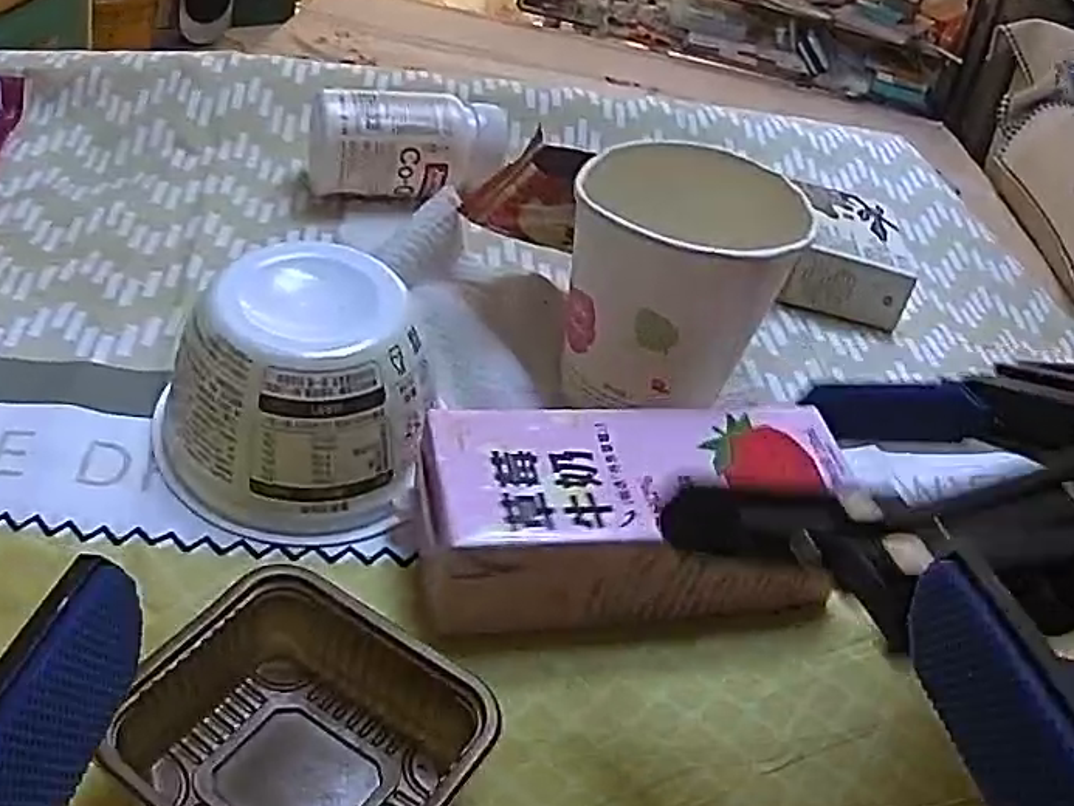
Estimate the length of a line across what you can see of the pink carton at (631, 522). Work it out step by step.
Real size: about 5.6 cm
Edges: (631, 412), (632, 622)
Apparent size = sqrt((632 - 631)^2 + (622 - 412)^2) = 210 px
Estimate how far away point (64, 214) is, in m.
0.356
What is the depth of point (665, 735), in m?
0.218
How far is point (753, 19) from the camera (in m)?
2.518
